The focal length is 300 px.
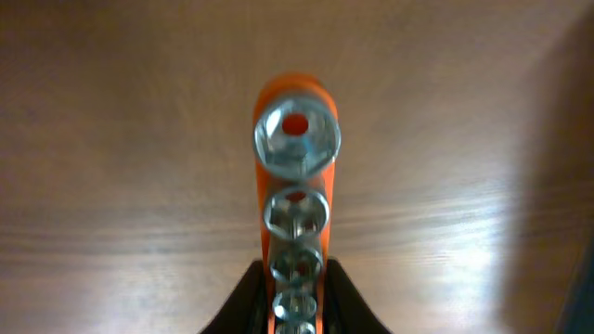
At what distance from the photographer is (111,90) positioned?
0.171m

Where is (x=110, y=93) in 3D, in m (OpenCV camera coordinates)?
(-0.107, -0.043, 0.171)

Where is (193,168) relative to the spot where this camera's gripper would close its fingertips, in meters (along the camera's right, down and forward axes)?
(-0.064, -0.033, 0.091)

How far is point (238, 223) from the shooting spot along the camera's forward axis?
0.198m

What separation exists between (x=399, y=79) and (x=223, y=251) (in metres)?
0.157

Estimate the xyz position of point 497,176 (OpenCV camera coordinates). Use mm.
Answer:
(130, 6, 194)

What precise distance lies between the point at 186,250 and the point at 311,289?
5.90 inches

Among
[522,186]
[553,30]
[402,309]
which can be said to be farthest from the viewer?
[402,309]

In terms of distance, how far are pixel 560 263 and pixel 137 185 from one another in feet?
0.976

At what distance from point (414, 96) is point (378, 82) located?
2.4 centimetres

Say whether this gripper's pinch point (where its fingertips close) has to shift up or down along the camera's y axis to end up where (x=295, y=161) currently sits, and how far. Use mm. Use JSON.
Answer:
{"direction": "up", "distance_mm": 35}

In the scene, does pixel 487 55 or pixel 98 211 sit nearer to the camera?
pixel 487 55

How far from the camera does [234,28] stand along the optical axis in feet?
0.536

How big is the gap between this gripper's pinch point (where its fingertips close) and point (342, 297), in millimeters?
30

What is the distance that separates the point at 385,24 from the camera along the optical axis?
0.166 m

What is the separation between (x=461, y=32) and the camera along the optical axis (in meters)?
0.168

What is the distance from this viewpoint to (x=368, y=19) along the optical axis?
164 mm

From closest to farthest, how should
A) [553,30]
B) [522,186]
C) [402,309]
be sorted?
[553,30]
[522,186]
[402,309]

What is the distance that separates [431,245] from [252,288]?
172 millimetres

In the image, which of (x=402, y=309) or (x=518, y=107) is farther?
(x=402, y=309)

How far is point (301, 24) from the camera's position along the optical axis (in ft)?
0.538

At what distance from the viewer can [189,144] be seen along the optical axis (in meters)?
0.182

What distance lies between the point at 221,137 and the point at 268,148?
0.126m

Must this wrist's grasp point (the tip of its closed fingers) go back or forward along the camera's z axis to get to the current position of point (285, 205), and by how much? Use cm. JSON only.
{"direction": "back", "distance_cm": 2.7}

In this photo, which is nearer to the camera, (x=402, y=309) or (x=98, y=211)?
(x=98, y=211)

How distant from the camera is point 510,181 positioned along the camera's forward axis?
19.5 cm

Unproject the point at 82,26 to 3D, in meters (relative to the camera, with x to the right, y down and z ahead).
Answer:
(-0.116, -0.076, 0.161)
